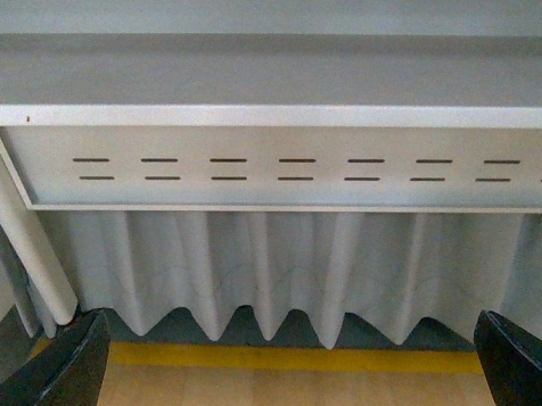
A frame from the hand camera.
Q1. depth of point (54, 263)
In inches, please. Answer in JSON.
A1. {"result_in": 24.4}

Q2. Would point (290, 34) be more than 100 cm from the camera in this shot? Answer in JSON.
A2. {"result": false}

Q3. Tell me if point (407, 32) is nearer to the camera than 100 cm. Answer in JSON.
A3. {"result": true}

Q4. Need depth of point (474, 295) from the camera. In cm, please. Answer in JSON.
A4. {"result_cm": 71.4}

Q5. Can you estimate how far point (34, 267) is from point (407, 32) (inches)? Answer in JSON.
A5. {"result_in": 22.8}

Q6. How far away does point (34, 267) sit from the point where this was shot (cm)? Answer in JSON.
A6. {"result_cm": 59.7}

